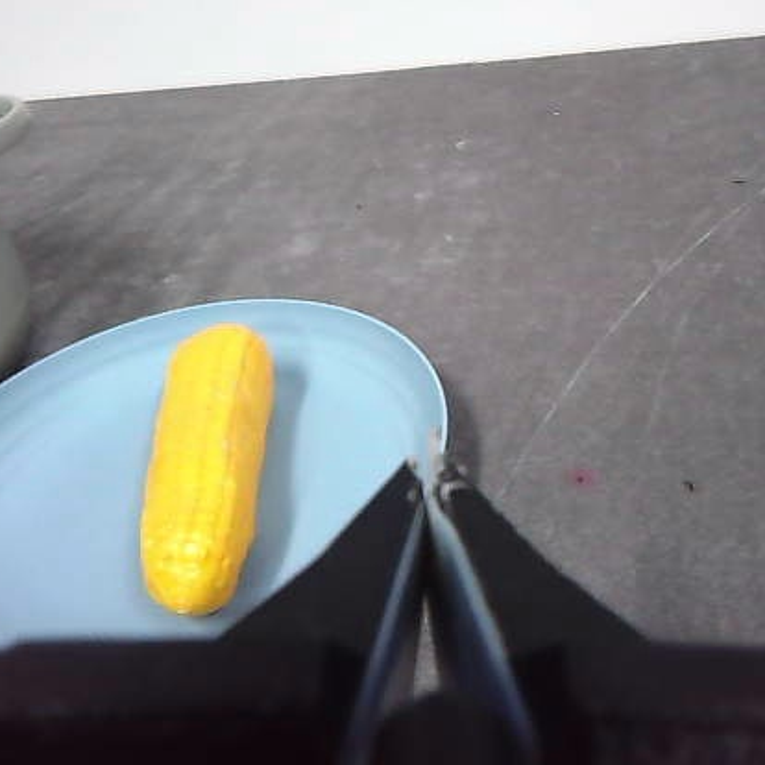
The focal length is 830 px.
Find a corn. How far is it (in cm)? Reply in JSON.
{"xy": [218, 390], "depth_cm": 30.2}
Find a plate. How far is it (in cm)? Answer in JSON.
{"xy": [4, 542], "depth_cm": 29.6}
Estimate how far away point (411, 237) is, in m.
0.474
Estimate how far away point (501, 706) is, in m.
0.078
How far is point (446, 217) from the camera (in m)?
0.491
